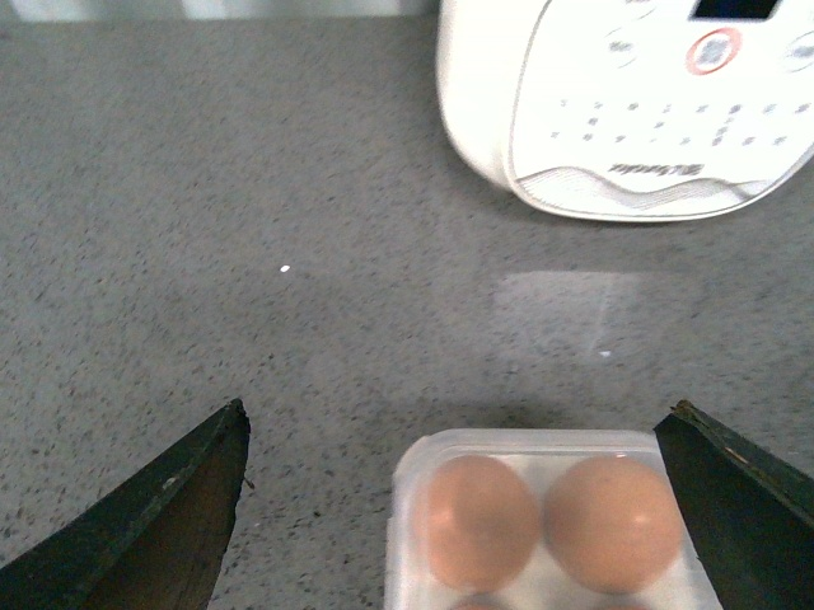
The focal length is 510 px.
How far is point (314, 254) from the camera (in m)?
0.287
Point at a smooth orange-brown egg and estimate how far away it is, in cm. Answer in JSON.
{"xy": [476, 515], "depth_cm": 14.5}
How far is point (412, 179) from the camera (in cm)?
32.4
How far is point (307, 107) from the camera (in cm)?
37.3
